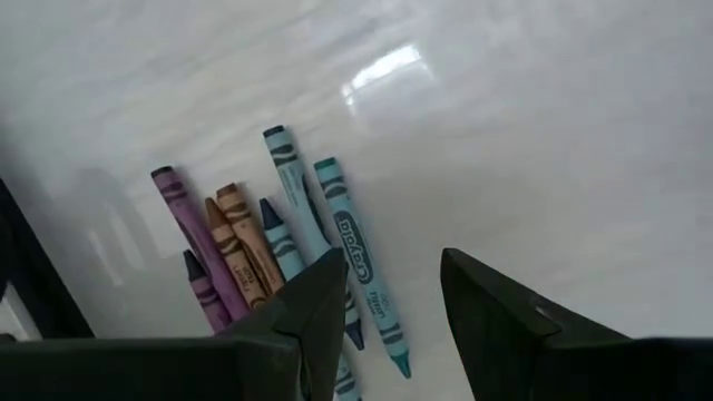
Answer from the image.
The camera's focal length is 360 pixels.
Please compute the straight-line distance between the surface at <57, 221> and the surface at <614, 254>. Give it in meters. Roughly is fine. About 0.23 meters.
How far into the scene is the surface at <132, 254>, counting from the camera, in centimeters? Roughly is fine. I'd say 15 centimeters.
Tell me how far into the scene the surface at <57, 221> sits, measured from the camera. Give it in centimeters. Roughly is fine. Approximately 15 centimeters.
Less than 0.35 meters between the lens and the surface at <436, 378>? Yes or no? yes
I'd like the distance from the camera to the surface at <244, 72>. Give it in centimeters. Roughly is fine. It's about 14 centimeters away.
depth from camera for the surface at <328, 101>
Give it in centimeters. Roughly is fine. The depth is 14 centimeters.
